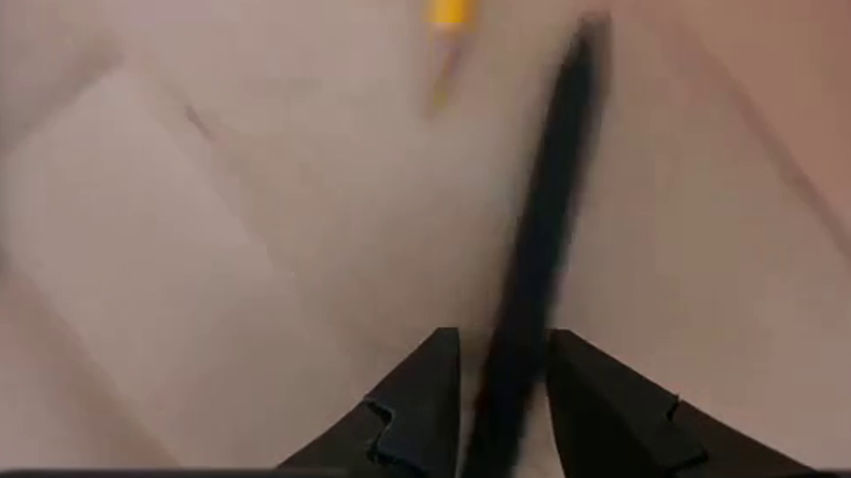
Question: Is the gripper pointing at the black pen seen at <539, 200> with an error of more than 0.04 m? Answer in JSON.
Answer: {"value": false}

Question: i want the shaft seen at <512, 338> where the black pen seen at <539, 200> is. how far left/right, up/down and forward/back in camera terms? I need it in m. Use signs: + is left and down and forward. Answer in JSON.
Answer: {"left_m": -0.005, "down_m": -0.027, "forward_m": 0.000}

